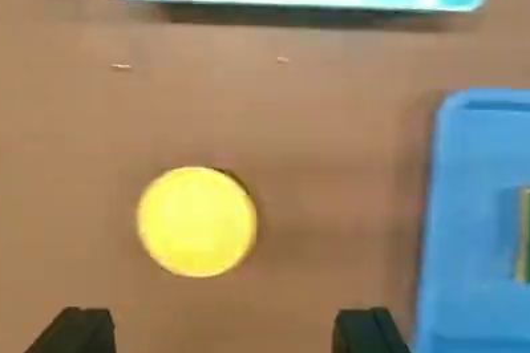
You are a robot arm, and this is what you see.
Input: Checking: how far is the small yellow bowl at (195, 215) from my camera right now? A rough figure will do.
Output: 55 centimetres.
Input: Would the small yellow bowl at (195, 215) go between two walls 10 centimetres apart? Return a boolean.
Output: False
